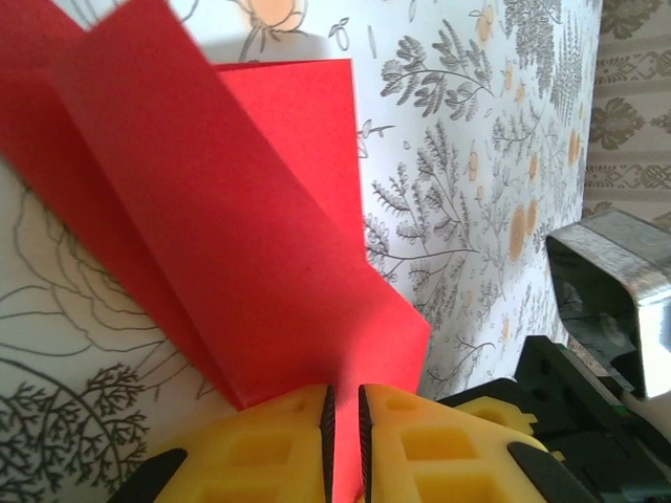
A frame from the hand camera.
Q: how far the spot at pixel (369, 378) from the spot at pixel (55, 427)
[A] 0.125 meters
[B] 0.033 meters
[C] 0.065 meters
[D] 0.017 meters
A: C
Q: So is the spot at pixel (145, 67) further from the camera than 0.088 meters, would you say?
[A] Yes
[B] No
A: B
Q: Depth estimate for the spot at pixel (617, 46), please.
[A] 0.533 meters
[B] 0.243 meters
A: A
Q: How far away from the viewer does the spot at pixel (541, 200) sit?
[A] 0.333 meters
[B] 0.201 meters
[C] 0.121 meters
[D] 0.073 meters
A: A
